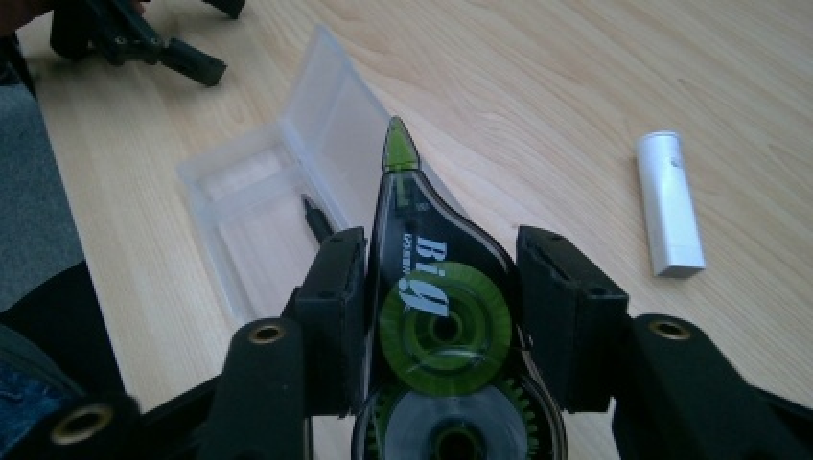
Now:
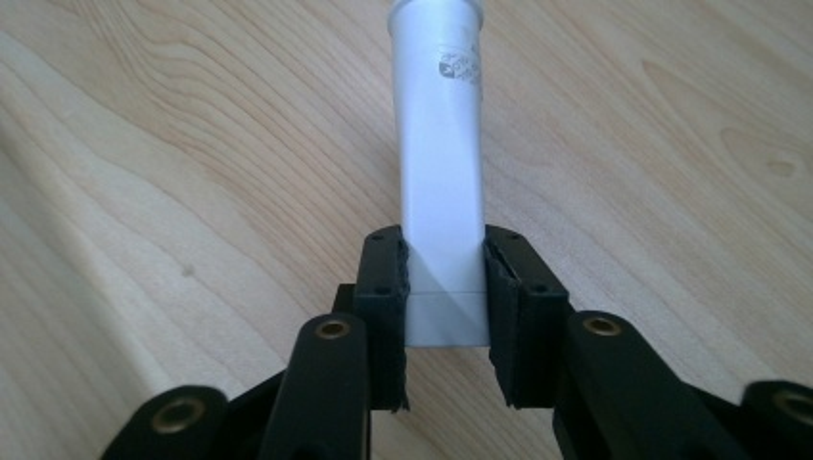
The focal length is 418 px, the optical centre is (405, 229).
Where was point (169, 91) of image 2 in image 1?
[491, 136]
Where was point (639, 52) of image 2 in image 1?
[766, 140]
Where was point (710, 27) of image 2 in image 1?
[812, 129]
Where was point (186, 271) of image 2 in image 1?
[513, 226]
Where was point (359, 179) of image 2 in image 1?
[605, 190]
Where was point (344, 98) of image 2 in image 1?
[591, 149]
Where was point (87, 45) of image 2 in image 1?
[443, 109]
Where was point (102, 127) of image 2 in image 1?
[457, 151]
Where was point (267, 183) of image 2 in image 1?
[553, 187]
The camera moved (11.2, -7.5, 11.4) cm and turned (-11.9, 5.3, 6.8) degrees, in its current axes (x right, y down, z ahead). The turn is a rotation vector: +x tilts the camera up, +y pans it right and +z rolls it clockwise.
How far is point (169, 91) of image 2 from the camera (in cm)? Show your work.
Match in image 1: (491, 136)
Lens distortion: small
Corrected for the turn = (491, 136) rotated by (11.9, -5.3, -6.8) degrees = (439, 33)
Parallax in x = 439 - 169 = 270 px
Pixels from centre = 439 - 405 = 34 px
Depth = (focal length * move right - pixels from centre * move ahead) / parallax = (418 * 11.2 - 34 * 11.4) / 270 = (4681.6 - 387.6) / 270 = 4294 / 270 = 15.9 cm
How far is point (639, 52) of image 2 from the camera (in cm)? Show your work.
Match in image 1: (766, 140)
Lens distortion: small
Corrected for the turn = (766, 140) rotated by (11.9, -5.3, -6.8) degrees = (710, 13)
Parallax in x = 710 - 639 = 71 px
Pixels from centre = 710 - 405 = 305 px
Depth = (focal length * move right - pixels from centre * move ahead) / parallax = (418 * 11.2 - 305 * 11.4) / 71 = (4681.6 - 3477) / 71 = 1204.6 / 71 = 17.0 cm
